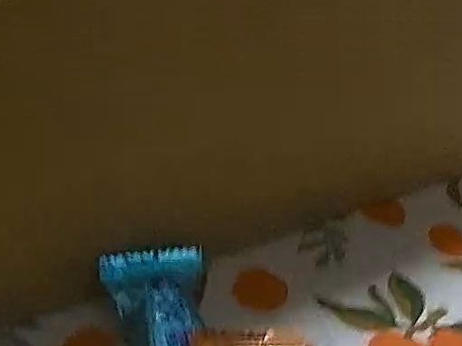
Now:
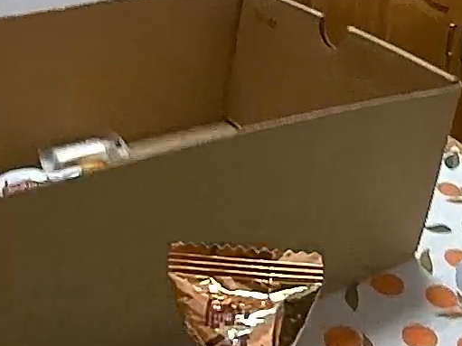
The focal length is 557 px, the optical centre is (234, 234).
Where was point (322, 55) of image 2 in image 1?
out of view
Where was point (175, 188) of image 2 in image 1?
[288, 8]
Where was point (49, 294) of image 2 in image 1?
[107, 142]
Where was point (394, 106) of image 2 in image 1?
out of view
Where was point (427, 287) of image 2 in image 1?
out of view
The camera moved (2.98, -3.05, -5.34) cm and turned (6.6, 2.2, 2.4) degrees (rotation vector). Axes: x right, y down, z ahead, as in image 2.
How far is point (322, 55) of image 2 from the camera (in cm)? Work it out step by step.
Match in image 1: out of view, so can't triangulate
Depth by eye ≈ 36.4 cm
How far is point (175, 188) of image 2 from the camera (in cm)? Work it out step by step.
Match in image 1: (288, 8)
Lens distortion: too large to triangulate
Depth by eye ≈ 21.2 cm
